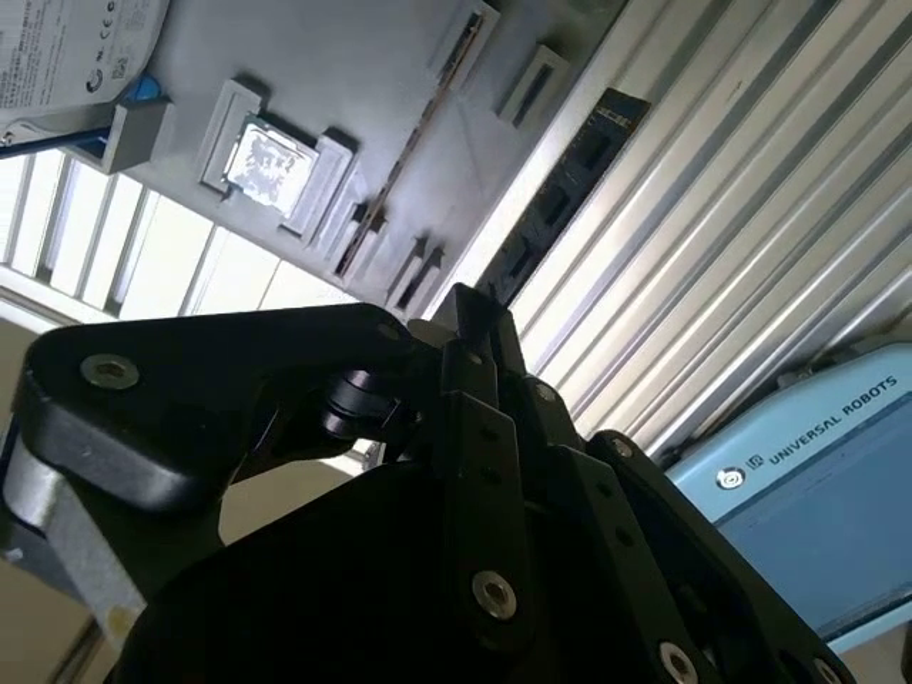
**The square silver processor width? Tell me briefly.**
From the image, the width of the square silver processor is estimated at 36 millimetres.

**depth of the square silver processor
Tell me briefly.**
In this image, the depth of the square silver processor is roughly 270 millimetres.

